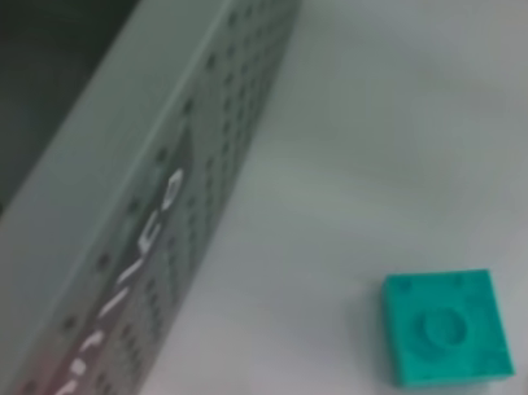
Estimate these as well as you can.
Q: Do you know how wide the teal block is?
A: Around 3.3 cm.
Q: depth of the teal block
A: Around 23.2 cm.
